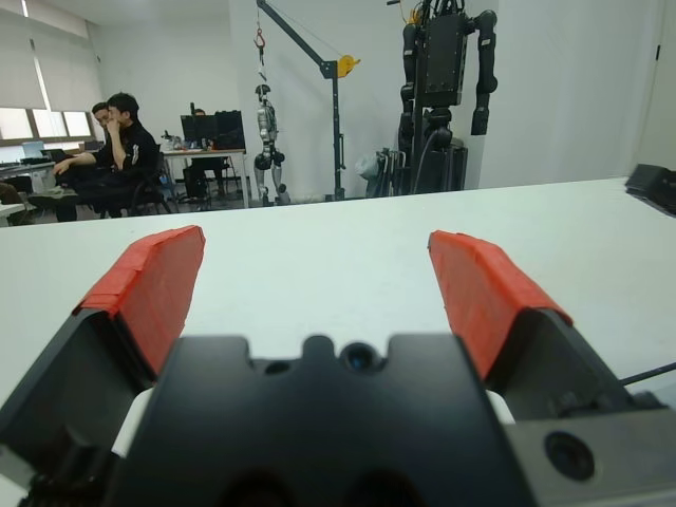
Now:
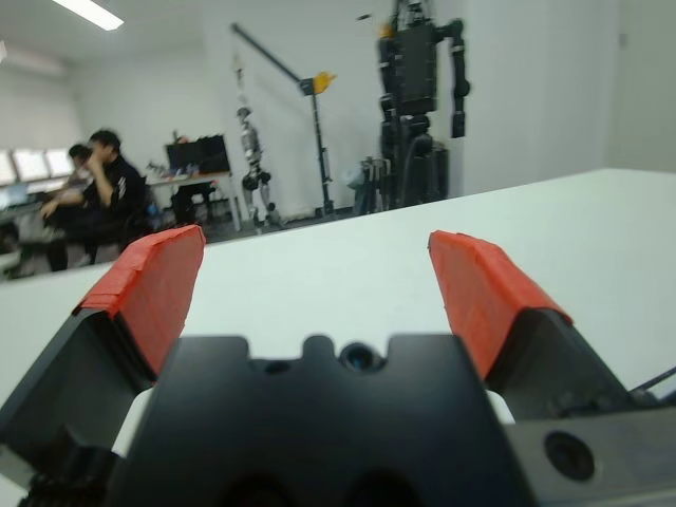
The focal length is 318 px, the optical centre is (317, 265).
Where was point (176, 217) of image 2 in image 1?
[187, 190]
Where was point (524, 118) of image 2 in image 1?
[548, 122]
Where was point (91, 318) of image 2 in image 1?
on the gripper
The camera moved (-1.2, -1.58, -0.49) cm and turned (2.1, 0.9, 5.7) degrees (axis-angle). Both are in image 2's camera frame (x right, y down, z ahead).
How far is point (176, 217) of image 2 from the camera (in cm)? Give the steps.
Same point in image 1: (187, 190)
Lens distortion: small
Without the rotation = (187, 190) rotated by (-2.1, -0.9, -5.7) degrees = (176, 215)
Shift in y = 215 − 217 = -2 px, too small to triangulate
Estimated depth ≈ 374.7 cm
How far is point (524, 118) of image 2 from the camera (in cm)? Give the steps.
Same point in image 1: (548, 122)
Lens distortion: small
Without the rotation = (548, 122) rotated by (-2.1, -0.9, -5.7) degrees = (522, 116)
Shift in x = 522 − 524 = -2 px, too small to triangulate
Estimated depth ≈ 209.1 cm
